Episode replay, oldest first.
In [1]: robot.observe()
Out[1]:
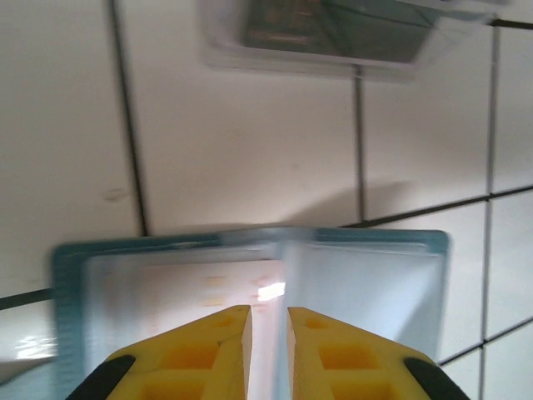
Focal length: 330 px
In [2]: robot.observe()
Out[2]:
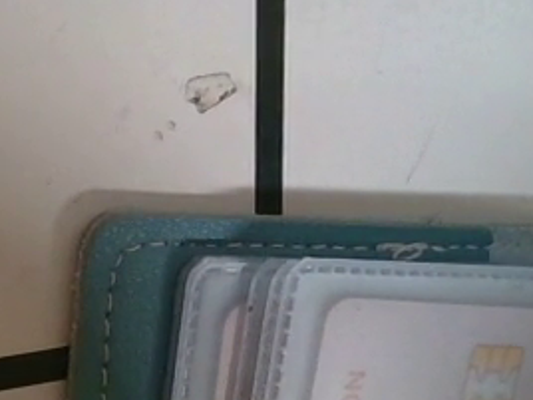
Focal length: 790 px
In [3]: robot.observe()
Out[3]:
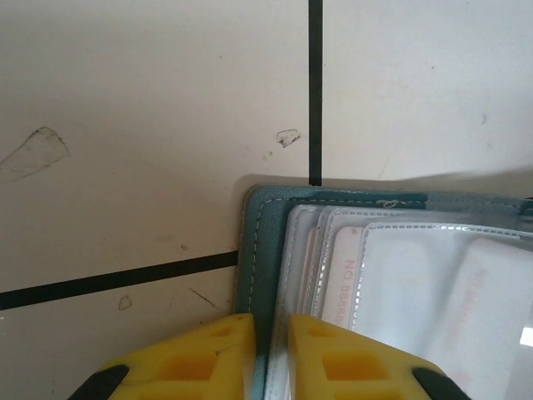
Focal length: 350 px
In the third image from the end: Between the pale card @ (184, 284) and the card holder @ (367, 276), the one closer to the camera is the pale card.
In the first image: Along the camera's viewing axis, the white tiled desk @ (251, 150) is 133 millimetres out.
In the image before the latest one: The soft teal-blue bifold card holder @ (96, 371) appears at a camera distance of 86 millimetres.
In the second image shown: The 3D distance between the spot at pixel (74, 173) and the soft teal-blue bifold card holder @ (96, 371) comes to 22 millimetres.
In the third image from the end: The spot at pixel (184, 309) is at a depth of 122 millimetres.
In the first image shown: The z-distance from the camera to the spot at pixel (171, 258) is 121 millimetres.
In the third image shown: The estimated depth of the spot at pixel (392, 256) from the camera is 101 millimetres.
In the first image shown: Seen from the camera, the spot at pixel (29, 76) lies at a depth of 100 millimetres.
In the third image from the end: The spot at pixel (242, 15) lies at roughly 109 millimetres from the camera.
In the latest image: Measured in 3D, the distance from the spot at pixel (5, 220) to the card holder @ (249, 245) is 53 millimetres.
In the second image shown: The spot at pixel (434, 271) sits 98 millimetres from the camera.
